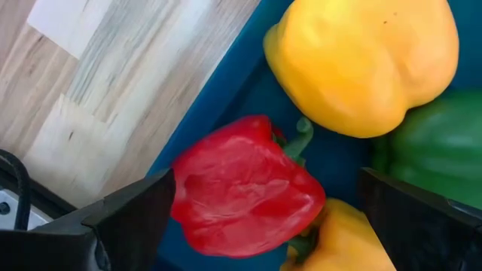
Someone behind the camera is looking at the red bell pepper located at x=241, y=197. Which way should they turn their head to see the yellow pepper located at x=361, y=64, right or left? right
With y growing downward, would a filter keeping objects whose y is greater than the y of the yellow pepper located at x=361, y=64 keep the red bell pepper located at x=241, y=197? yes
In a horizontally mirrored copy of this shot, the red bell pepper located at x=241, y=197 sits on which side of the yellow pepper located at x=361, y=64, left or right? right
